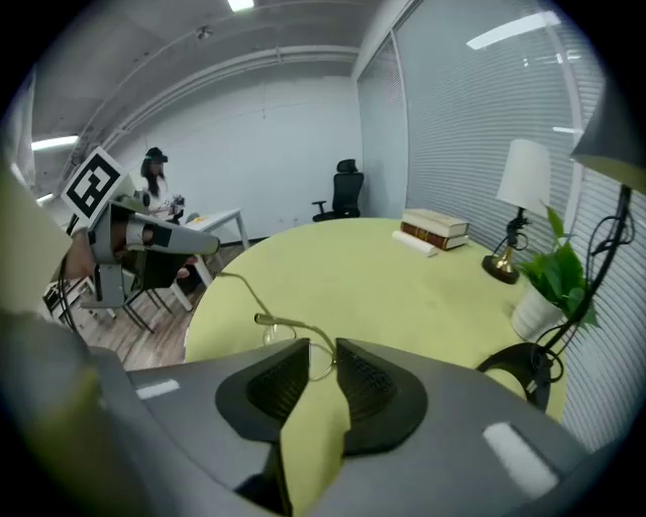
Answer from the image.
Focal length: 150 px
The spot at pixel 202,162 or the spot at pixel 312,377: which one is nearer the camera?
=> The spot at pixel 312,377.
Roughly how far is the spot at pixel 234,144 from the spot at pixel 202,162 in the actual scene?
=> Roughly 0.65 m.
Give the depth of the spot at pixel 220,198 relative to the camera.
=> Roughly 2.20 m.
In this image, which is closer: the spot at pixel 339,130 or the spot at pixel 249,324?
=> The spot at pixel 249,324.
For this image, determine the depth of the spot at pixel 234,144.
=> Roughly 1.82 m.
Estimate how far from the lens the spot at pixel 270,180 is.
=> Roughly 2.16 m.
